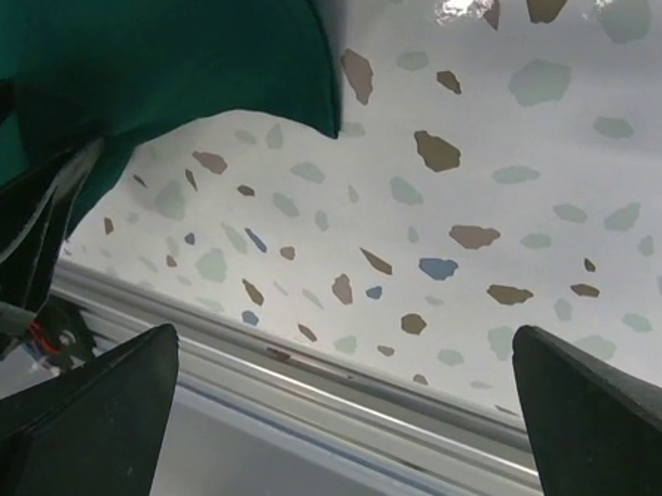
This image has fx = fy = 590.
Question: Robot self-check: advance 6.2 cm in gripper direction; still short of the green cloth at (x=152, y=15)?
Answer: Yes

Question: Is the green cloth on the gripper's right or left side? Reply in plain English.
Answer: It's left for the green cloth.

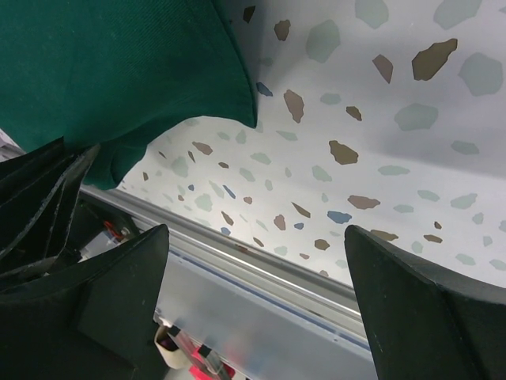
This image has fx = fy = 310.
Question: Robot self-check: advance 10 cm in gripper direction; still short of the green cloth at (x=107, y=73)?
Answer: No

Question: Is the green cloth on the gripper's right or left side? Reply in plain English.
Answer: It's left for the green cloth.

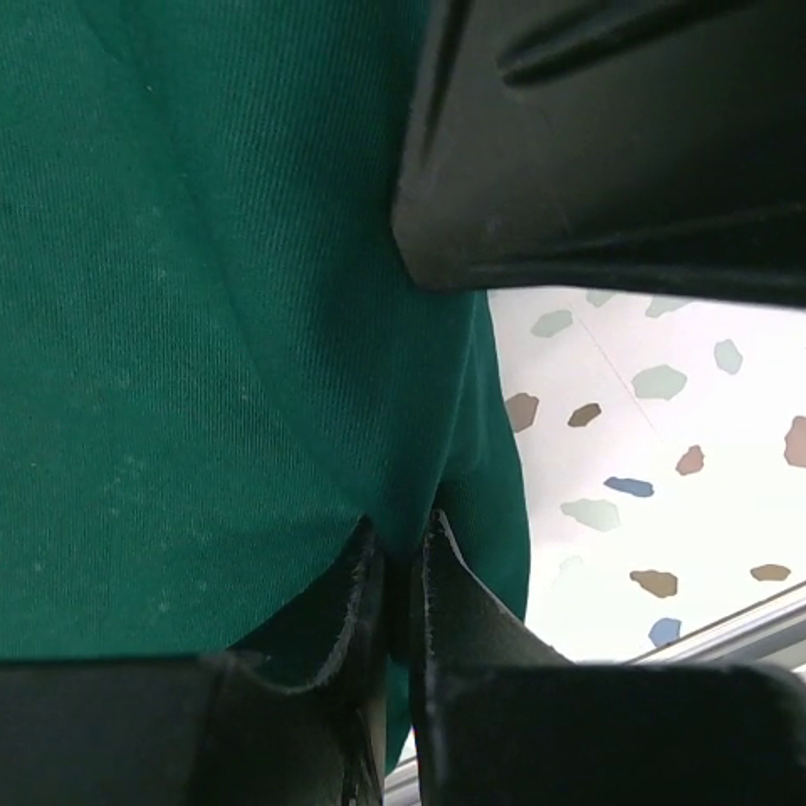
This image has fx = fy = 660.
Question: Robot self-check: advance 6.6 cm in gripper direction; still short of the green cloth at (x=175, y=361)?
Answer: No

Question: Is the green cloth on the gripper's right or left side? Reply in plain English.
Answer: It's left for the green cloth.

